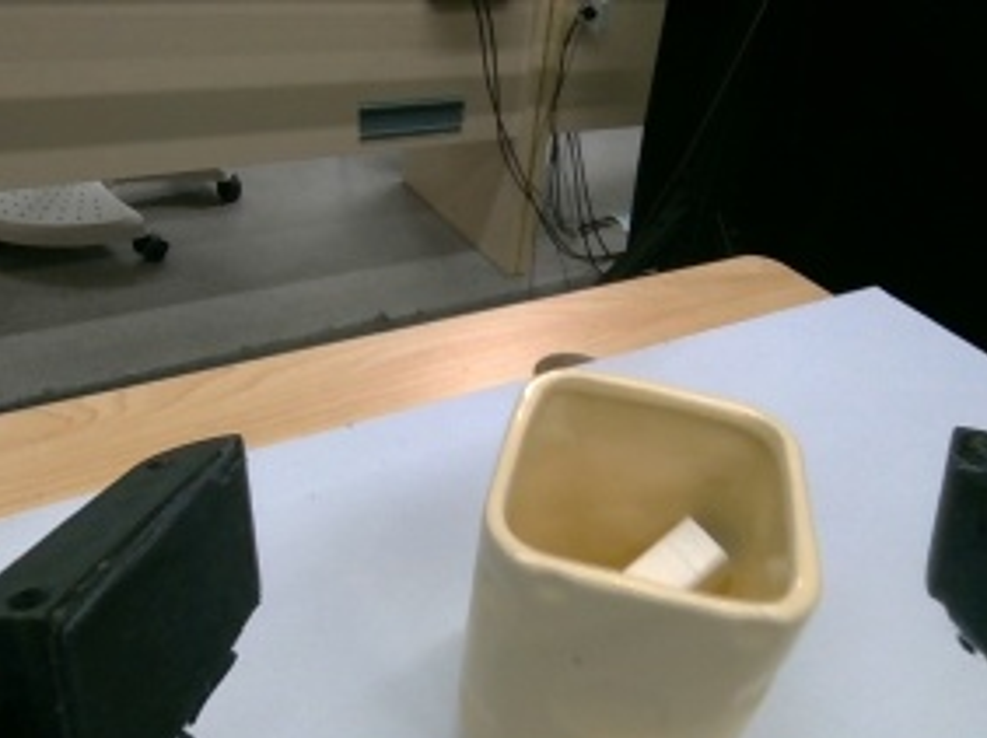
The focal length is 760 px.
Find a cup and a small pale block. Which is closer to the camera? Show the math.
Cup: at (635, 673), depth ≈ 18.7 cm
Small pale block: at (677, 557), depth ≈ 24.1 cm
Depths: 18.7 < 24.1
Closer to the camera: cup
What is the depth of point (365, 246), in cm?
183.9
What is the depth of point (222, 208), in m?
1.922
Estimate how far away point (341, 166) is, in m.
2.198
